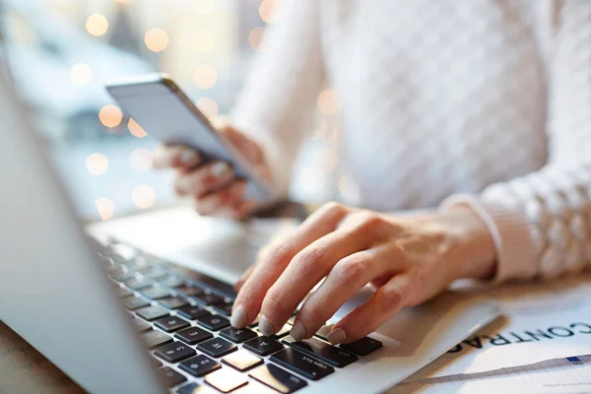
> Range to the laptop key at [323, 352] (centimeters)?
36.5 centimeters
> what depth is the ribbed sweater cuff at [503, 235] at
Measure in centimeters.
46.6 centimeters
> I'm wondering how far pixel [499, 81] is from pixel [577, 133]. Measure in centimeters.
10.6 centimeters
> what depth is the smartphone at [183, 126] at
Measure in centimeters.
52.1 centimeters
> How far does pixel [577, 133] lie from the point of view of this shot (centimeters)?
55.0 centimeters
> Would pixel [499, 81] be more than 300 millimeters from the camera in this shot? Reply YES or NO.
YES
